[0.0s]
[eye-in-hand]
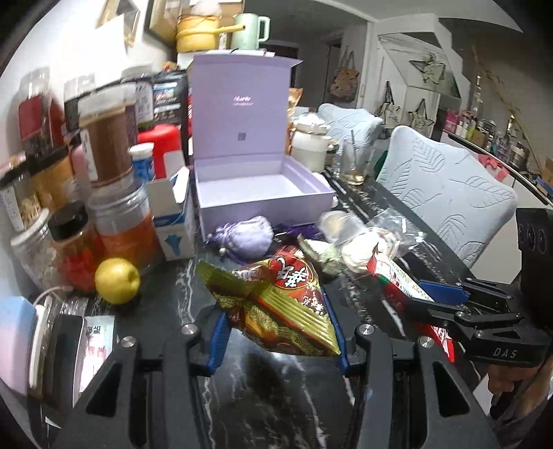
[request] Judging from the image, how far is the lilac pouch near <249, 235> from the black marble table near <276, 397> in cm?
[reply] 19.6 cm
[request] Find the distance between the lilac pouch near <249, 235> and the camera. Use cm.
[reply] 27.7 cm
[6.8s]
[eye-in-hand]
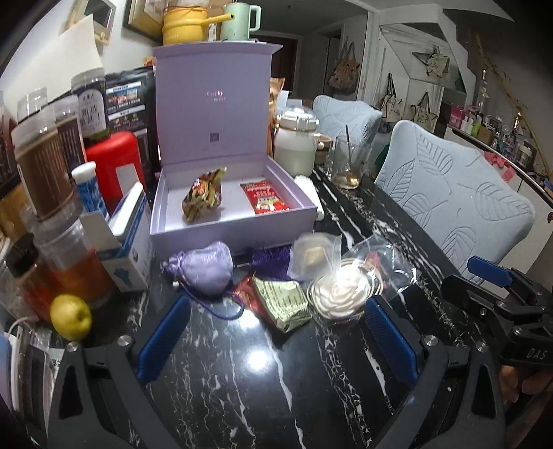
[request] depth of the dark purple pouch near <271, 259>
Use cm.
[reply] 26.9 cm
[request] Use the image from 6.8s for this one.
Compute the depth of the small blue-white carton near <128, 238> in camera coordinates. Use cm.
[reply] 18.7 cm
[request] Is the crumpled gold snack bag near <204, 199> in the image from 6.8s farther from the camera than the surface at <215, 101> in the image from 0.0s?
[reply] no
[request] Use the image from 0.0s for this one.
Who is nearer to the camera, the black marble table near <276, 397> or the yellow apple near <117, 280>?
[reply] the black marble table
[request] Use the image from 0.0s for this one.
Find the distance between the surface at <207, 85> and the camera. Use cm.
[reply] 34.5 cm
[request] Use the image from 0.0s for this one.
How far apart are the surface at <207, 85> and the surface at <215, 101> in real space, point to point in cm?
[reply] 4.3 cm
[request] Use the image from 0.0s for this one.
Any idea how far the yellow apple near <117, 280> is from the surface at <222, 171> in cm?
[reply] 35.3 cm
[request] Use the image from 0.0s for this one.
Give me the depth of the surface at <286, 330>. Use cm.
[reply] 8.5 cm
